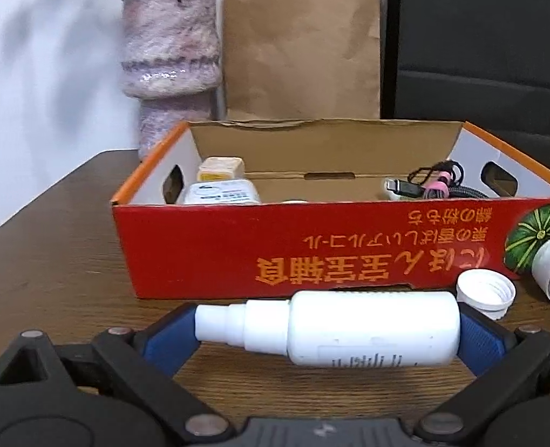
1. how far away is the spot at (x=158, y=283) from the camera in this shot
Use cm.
about 25.9 cm
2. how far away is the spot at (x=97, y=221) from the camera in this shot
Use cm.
about 37.7 cm
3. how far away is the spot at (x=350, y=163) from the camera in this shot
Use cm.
about 45.5 cm
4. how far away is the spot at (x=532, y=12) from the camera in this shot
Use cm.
about 36.5 cm
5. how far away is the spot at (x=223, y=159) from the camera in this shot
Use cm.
about 42.3 cm
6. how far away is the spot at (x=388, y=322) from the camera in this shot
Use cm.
about 12.6 cm
